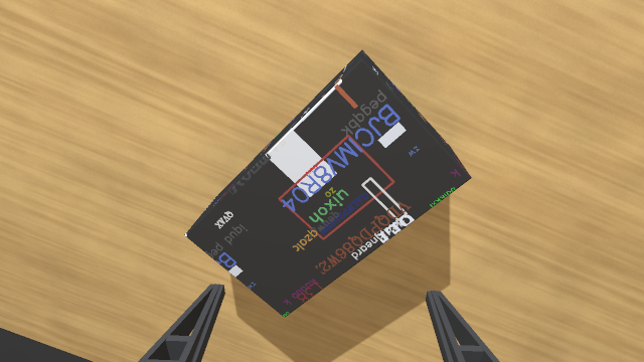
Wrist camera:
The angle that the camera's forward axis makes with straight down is 24 degrees.
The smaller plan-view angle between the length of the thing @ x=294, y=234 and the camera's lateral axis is 45 degrees.
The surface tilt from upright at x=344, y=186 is 90 degrees.
